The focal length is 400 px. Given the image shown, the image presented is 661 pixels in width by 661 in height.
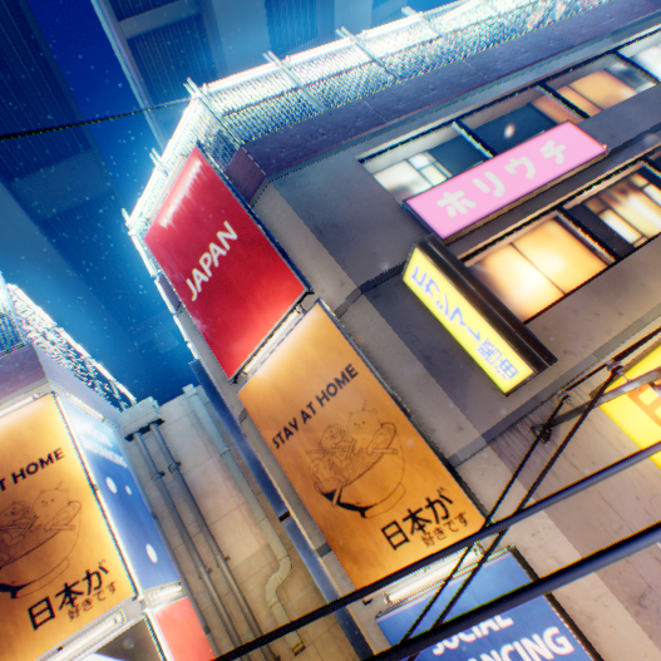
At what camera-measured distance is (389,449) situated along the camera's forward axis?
6.22 m

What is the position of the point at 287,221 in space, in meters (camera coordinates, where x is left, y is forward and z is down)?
(0.81, 7.62, -2.01)

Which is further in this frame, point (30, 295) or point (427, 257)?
point (30, 295)

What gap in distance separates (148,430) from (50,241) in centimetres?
1454

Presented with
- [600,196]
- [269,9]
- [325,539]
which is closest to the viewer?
[325,539]

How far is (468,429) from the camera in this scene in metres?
5.82

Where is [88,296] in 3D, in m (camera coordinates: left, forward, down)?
(14.47, 23.51, -1.97)

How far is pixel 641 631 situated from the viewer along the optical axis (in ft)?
15.5

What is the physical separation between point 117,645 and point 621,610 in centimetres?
730

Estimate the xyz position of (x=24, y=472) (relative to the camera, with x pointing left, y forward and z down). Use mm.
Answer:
(5804, 7194, 2694)

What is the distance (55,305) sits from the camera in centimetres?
2255

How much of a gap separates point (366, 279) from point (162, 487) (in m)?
7.97

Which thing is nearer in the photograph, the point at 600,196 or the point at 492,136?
the point at 600,196

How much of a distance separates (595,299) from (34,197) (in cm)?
2273

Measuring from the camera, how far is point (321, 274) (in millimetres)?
7198

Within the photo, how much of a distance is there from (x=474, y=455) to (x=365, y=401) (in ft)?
5.84

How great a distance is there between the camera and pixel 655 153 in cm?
979

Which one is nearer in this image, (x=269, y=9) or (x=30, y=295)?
(x=269, y=9)

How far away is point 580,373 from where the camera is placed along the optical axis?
20.8 ft

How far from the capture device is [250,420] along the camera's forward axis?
8.05 meters

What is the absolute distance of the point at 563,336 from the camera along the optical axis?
6658 millimetres

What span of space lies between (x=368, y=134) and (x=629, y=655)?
9428mm

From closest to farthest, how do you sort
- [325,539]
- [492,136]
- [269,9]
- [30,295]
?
[325,539], [492,136], [269,9], [30,295]
